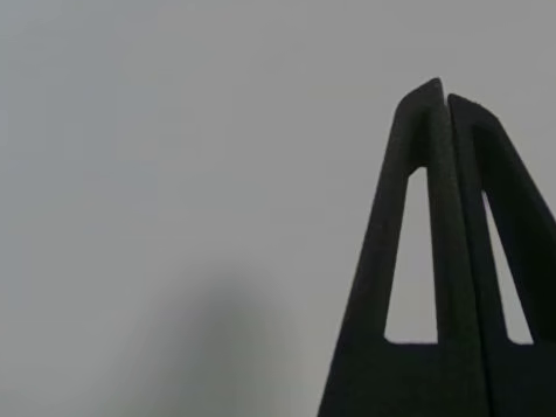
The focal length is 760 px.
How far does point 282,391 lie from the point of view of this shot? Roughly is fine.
19 cm
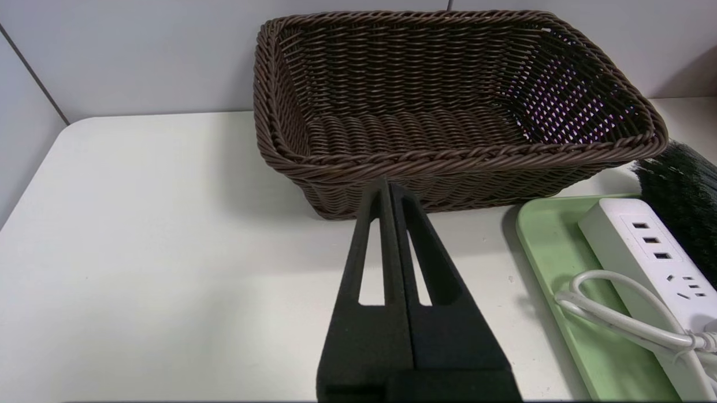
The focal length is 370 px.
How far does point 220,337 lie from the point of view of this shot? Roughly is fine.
26 cm
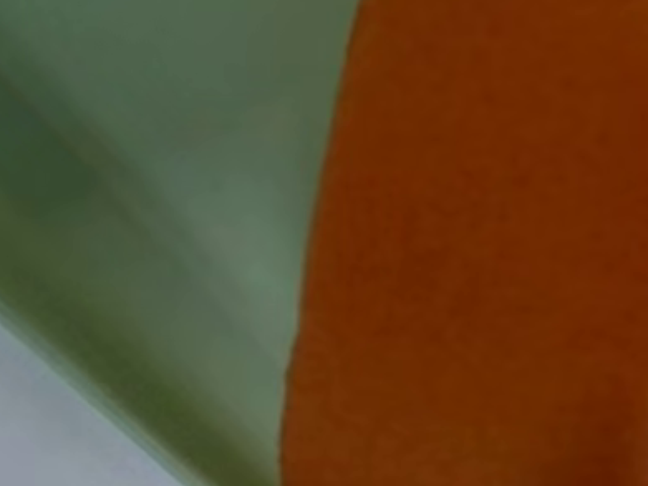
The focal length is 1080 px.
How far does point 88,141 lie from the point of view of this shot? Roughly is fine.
14 cm
